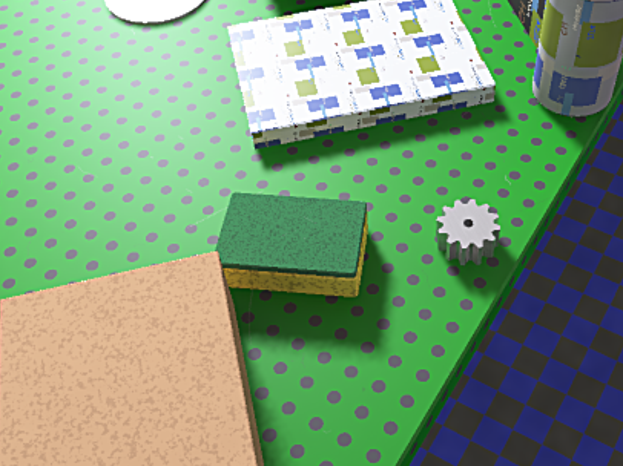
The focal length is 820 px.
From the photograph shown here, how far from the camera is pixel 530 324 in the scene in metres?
1.435

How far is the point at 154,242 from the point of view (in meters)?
0.617

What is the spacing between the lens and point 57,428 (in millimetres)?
459

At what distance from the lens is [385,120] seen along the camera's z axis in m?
0.672

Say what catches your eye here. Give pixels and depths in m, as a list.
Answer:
- sponge (293, 244): 0.567 m

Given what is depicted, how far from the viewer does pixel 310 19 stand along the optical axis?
2.418 ft

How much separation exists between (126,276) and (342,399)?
0.156m

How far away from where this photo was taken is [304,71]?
0.694 metres

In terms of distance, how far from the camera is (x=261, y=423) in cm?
52.0

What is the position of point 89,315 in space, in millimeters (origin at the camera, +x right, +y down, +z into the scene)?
(-133, 49, 503)

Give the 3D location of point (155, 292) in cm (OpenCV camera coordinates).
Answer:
(-9.5, 3.6, 50.9)

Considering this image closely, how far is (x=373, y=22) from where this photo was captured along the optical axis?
0.727 meters
